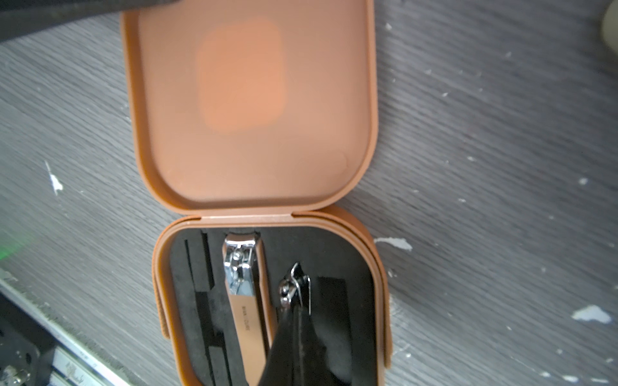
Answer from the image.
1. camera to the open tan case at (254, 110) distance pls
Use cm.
It's 9.0 centimeters away.
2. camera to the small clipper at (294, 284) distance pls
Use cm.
It's 8.9 centimeters away.
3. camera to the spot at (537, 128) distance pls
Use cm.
It's 7.6 centimeters away.
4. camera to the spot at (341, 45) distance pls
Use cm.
It's 8.1 centimeters away.
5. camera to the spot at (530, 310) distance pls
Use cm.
It's 8.7 centimeters away.
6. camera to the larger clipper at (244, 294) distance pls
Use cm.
It's 9.5 centimeters away.
